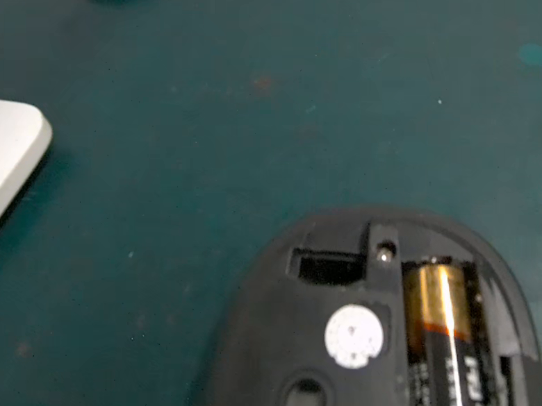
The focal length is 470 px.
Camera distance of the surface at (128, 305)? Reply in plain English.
From where the picture was taken, the surface at (128, 305) is about 126 millimeters away.

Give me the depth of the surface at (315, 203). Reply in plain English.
Along the camera's viewing axis, the surface at (315, 203) is 131 millimeters out.

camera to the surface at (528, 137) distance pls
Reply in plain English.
From where the picture was taken, the surface at (528, 137) is about 130 millimeters away.

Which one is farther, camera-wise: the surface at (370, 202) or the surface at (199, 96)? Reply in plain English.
Looking at the surface at (370, 202) and the surface at (199, 96), the one further back is the surface at (199, 96).

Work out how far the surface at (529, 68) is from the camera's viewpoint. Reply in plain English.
The camera is separated from the surface at (529, 68) by 144 millimeters.

